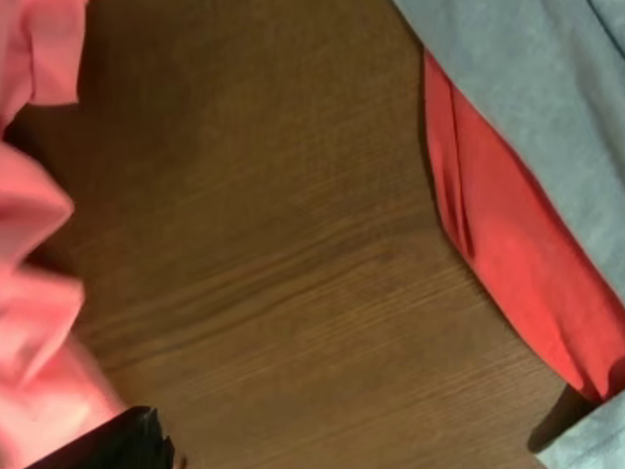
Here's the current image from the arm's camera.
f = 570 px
please estimate depth for the spot at (358,109)
(in cm)
27.8
Camera-to-spot at (210,151) range? (in cm)
29.4
Distance of the spot at (216,384) from the lens? (in cm)
30.2
Between the spot at (323,156) and the spot at (391,438), what's the distance? (in cm)
14.7
Estimate the true distance between the spot at (210,151) and the spot at (316,371). (in cm)
12.3
Camera-to-spot at (316,371) range? (in cm)
29.2
Please verify whether the lens is less than 63 cm from the spot at (323,156). Yes or no?
yes
The spot at (268,72) to the spot at (358,109), how far? (in cm)
4.8
